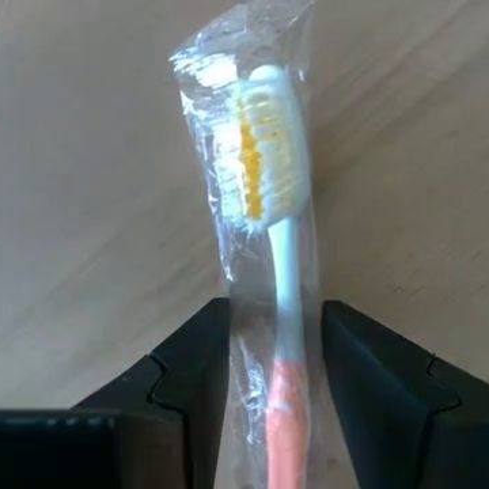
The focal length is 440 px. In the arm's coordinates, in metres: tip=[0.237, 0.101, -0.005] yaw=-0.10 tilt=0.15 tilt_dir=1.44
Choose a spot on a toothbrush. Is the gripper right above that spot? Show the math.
Toothbrush: at (265, 196)
Going straight down, the gripper lands at: (275, 325)
Gap right in the picture ≈ -0.003 m
Gap up in the picture ≈ 0.032 m
Picture right, in the arm's axes = (cos(yaw), sin(yaw)) = (cos(-0.10), sin(-0.10)) = (0.995, -0.100)
Picture up, in the arm's axes = (-sin(yaw), cos(yaw)) = (0.100, 0.995)
Move = gap right × picture right + gap up × picture up = -0.003 × (0.995, -0.100) + 0.032 × (0.100, 0.995) = (0.000, 0.032) m
Target = tip + move = (0.237, 0.101) + (0.000, 0.032) = (0.237, 0.133) m
Length of the move = √(0.000² + 0.032²) = 0.032 m
Lined up (within 0.02 m)? 0.032 ≥ 0.02, so no
